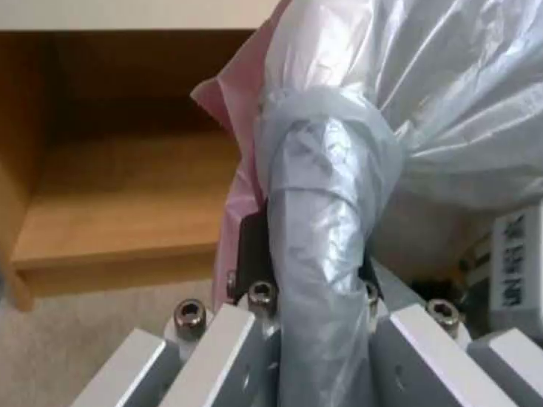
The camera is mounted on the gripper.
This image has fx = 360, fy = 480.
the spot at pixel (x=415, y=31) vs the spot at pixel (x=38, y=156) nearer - the spot at pixel (x=415, y=31)
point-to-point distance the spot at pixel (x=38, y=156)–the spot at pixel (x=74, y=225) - 116 mm
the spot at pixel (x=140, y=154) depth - 566 mm
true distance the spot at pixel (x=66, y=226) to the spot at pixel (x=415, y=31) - 472 mm
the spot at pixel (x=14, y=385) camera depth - 407 mm
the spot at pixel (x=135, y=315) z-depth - 474 mm
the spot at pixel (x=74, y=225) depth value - 465 mm
